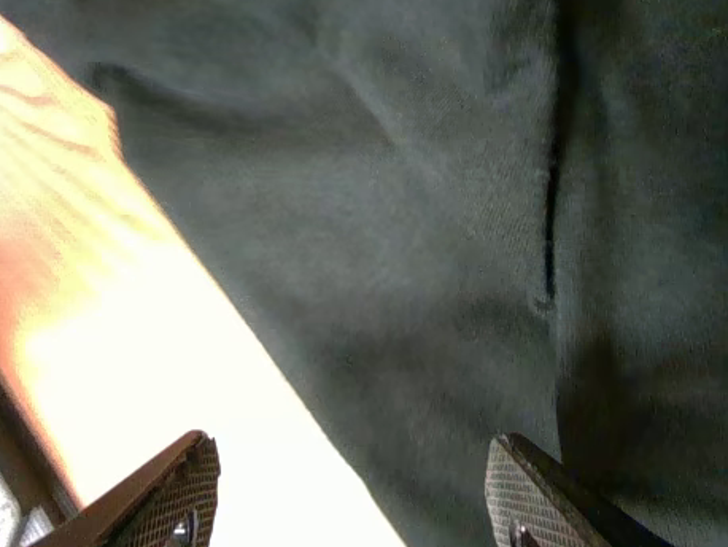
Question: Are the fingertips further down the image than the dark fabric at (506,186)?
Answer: Yes

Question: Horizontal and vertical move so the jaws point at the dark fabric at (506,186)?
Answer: 3.2 centimeters right / 4.3 centimeters up

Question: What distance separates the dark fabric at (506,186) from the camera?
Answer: Approx. 10.6 centimeters

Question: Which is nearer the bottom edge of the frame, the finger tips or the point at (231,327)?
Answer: The finger tips

